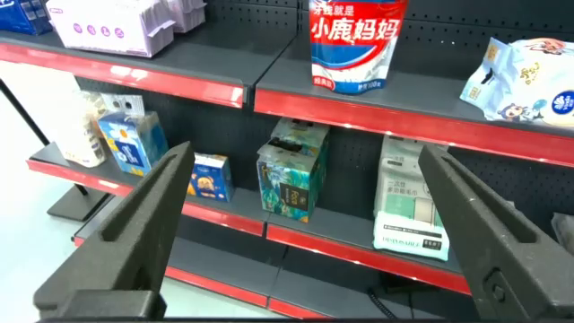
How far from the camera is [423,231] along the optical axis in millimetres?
693

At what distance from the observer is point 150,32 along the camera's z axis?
1.798 feet

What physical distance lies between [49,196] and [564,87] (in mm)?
1695

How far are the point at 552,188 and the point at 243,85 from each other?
2.724 feet

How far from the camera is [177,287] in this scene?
103.3cm

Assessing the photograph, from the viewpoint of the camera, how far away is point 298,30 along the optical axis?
2.269ft

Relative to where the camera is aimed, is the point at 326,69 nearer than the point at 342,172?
Yes

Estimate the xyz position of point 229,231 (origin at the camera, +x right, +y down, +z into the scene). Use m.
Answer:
(-0.211, 0.245, 1.103)

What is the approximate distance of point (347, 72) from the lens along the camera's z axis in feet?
1.550

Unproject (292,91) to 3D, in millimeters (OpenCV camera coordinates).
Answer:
(13, -128, 496)

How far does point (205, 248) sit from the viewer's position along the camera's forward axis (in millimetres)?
1047

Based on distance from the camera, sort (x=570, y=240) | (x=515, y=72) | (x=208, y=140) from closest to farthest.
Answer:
(x=515, y=72)
(x=570, y=240)
(x=208, y=140)

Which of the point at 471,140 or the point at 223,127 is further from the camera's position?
the point at 223,127

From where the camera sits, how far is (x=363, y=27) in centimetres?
44.9

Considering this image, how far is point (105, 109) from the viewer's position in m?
0.806

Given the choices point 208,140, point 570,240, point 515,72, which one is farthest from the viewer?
point 208,140

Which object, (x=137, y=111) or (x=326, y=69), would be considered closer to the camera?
(x=326, y=69)

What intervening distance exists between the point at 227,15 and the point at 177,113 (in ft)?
1.202

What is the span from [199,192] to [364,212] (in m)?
0.447

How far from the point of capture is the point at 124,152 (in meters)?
0.795

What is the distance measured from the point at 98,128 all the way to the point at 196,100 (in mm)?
295

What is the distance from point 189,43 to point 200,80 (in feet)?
0.540

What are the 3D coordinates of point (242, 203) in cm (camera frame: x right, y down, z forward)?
(-11.6, 9.9, 79.7)
